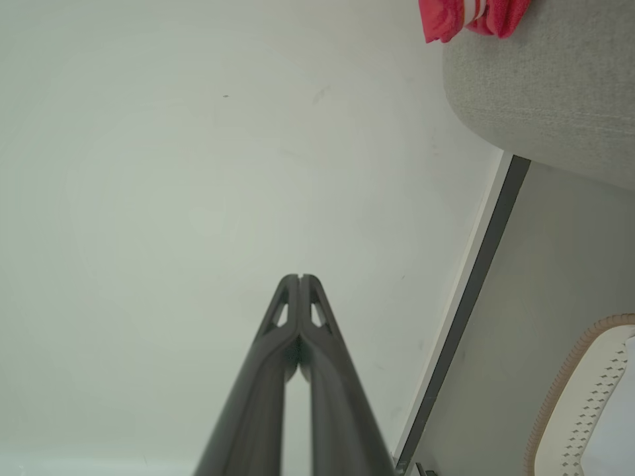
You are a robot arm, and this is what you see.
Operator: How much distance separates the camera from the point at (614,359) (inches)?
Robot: Depth: 13.7 in.
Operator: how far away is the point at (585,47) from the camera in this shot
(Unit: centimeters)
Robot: I'd estimate 18.4 cm.
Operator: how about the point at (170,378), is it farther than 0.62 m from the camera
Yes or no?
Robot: yes
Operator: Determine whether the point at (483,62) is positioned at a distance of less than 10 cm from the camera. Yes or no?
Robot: no
